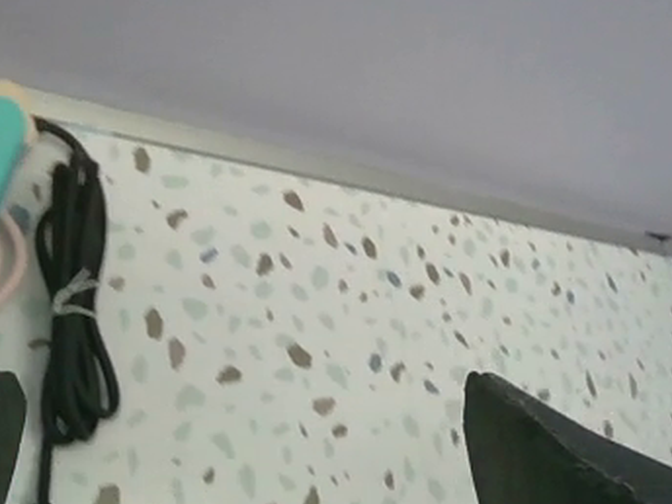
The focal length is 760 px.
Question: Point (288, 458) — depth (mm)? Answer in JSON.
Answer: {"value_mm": 495}

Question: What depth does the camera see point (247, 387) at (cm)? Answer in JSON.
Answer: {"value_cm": 49.6}

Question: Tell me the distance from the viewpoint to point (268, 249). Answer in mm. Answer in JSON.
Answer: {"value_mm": 557}

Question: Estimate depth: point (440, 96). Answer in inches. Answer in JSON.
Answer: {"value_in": 22.9}

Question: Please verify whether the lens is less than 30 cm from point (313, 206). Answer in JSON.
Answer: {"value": false}

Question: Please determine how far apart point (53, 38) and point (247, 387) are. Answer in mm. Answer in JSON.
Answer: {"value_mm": 248}

